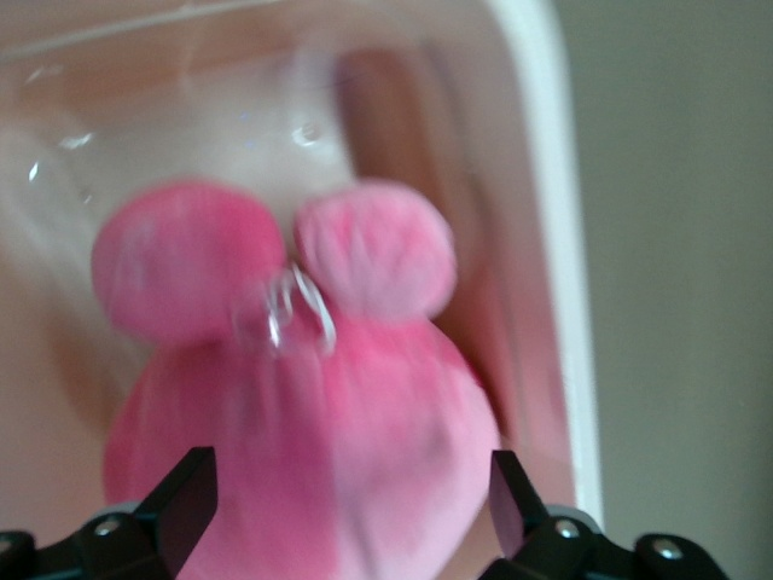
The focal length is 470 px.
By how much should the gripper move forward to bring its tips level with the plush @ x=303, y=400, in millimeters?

21

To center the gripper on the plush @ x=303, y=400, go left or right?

left

